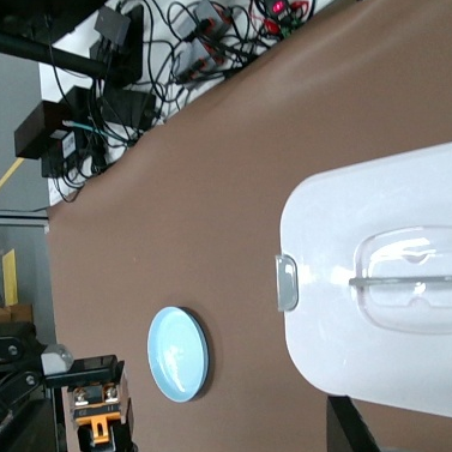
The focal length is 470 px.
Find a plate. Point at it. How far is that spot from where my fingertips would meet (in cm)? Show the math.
Where the fingertips would meet: pixel (190, 405), depth ≈ 16.4 cm
Plate: pixel (179, 357), depth ≈ 91.5 cm
Forward = object depth - fingertip depth = 91.5 - 16.4 = 75.1 cm
Right of the fingertips ≈ -7.1 cm
Down from the fingertips ≈ 17.9 cm
Straight-line distance = √(forward² + right² + down²) = √(75.1² + (-7.1)² + 17.9²) = 77.5 cm
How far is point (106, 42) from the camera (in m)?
1.105
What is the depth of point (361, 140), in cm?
64.0
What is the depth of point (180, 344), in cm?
91.5
